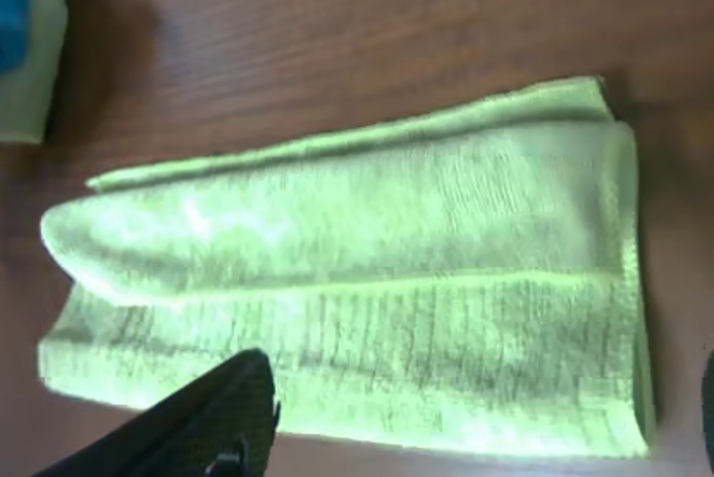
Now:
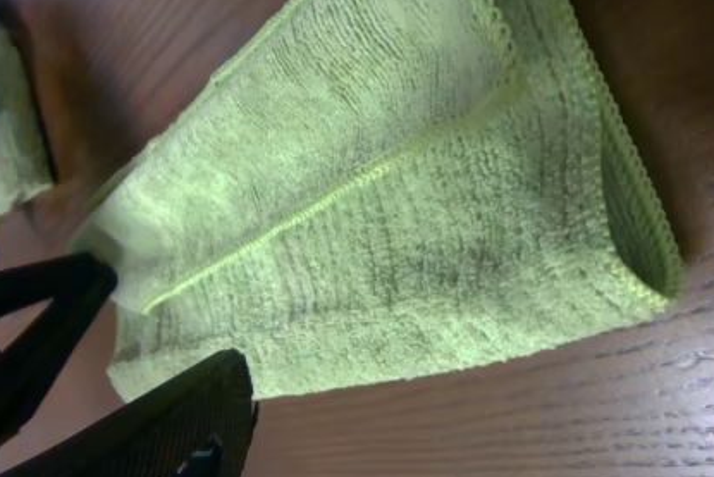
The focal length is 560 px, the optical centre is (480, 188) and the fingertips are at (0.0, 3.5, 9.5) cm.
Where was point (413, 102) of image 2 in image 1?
[514, 244]
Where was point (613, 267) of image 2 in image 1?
[627, 415]
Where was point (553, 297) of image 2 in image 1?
[575, 422]
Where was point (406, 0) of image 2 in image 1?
[542, 179]
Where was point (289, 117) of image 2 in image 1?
[391, 208]
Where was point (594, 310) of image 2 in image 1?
[598, 440]
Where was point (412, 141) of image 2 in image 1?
[507, 271]
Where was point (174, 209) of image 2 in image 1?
[214, 229]
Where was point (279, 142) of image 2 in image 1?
[367, 221]
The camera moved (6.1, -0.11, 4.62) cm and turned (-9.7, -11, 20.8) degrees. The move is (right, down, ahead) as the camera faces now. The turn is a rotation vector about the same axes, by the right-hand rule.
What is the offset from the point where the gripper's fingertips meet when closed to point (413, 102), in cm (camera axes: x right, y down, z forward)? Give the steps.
In image 1: (514, 244)
Lens distortion: small
Corrected for the turn = (514, 244) rotated by (9.7, 11, -20.8) degrees = (623, 115)
Shift in x = 623 - 413 = 210 px
Pixels from centre = 623 - 480 = 143 px
Depth = (focal length · move right - pixels from centre · move ahead) / shift = (560 · 6.1 - 143 · 4.62) / 210 = (3416 - 660.66) / 210 = 2755.34 / 210 = 13.1 cm
Right of the camera = (x - centre x) · depth / focal length = (413 - 480) · 13.1 / 560 = -1.6 cm
Down from the camera = (y - centre y) · depth / focal length = (102 - 188) · 13.1 / 560 = -2.0 cm
From the fingertips = (right, down, depth) - fingertips = (-1.6, -2.0, 13.1) - (0.0, 3.5, 9.5) = (-1.6, -5.5, 3.6) cm
Would the fingertips close on that exact spot? no
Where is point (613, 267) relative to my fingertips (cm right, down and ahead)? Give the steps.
In image 1: (627, 415)
Lens distortion: small
Corrected for the turn = (627, 415) rotated by (9.7, 11, -20.8) degrees = (797, 239)
Shift in x = 797 - 613 = 184 px
Pixels from centre = 797 - 480 = 317 px
Depth = (focal length · move right - pixels from centre · move ahead) / shift = (560 · 6.1 - 317 · 4.62) / 184 = (3416 - 1464.54) / 184 = 1951.46 / 184 = 10.6 cm
Right of the camera = (x - centre x) · depth / focal length = (613 - 480) · 10.6 / 560 = 2.5 cm
Down from the camera = (y - centre y) · depth / focal length = (267 - 188) · 10.6 / 560 = 1.5 cm
From the fingertips = (right, down, depth) - fingertips = (2.5, 1.5, 10.6) - (0.0, 3.5, 9.5) = (2.5, -2.0, 1.1) cm
Would the fingertips close on that exact spot? no
